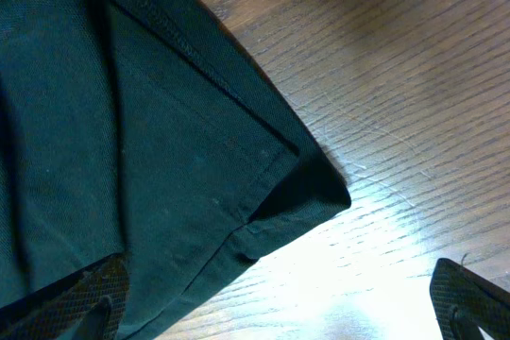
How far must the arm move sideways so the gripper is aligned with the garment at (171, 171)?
left: 5.8cm

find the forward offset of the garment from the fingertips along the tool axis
7.4cm

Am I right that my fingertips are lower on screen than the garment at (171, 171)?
yes

